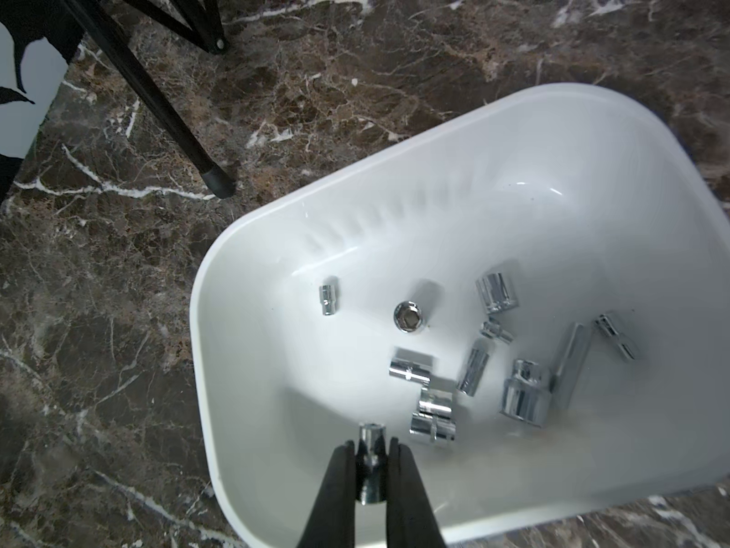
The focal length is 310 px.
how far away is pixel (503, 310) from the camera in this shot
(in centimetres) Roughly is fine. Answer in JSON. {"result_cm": 19}
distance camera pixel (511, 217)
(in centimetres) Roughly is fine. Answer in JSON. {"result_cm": 20}
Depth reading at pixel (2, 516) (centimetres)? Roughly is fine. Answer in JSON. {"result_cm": 26}
